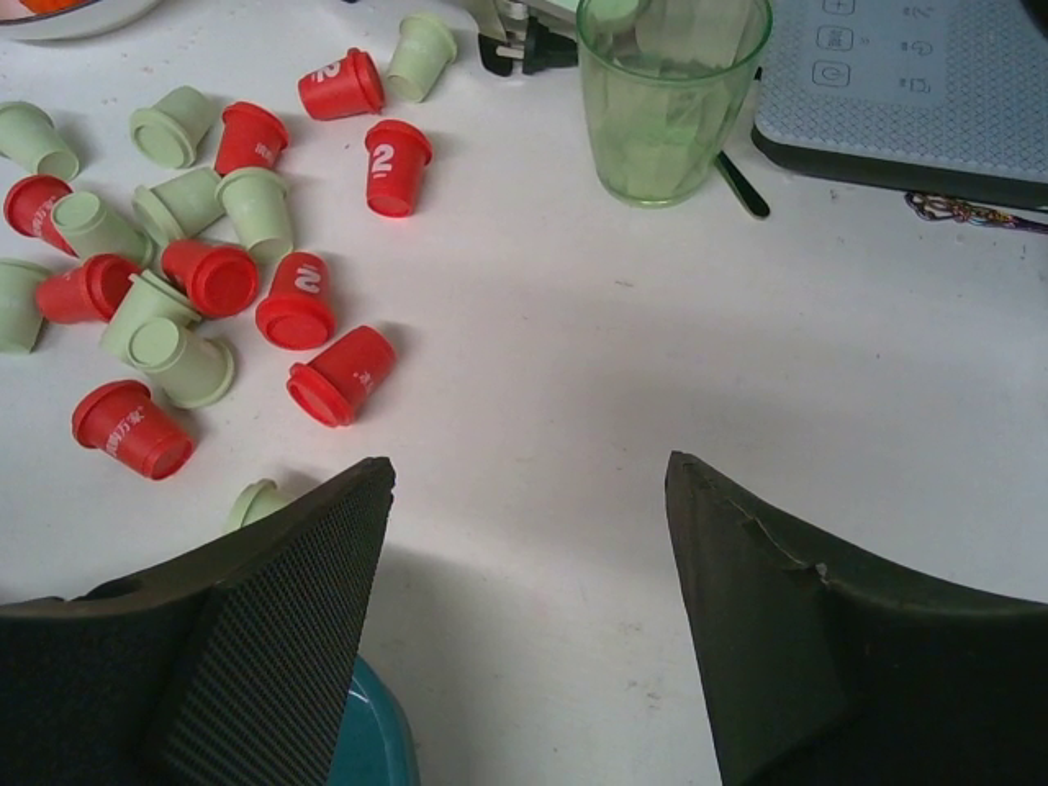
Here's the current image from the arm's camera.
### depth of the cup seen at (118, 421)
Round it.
0.28 m.

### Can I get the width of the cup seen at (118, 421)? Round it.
0.03 m.

